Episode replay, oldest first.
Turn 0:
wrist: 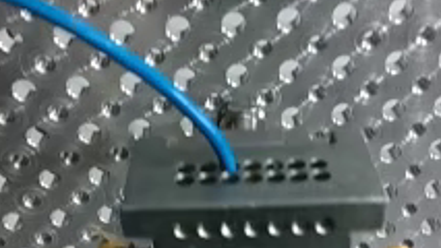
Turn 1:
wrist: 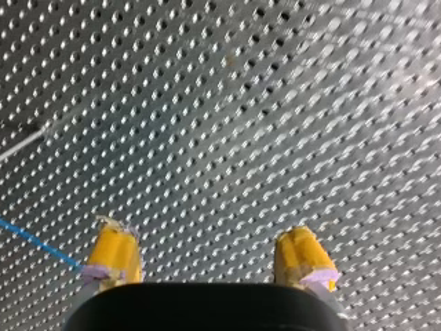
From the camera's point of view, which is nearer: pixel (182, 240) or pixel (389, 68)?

pixel (389, 68)

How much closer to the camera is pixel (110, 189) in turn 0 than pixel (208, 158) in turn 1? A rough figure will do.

14 cm

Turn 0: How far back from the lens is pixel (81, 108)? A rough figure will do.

24 cm

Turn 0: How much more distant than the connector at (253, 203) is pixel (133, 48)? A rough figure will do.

12 cm

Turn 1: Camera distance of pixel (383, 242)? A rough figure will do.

41 cm

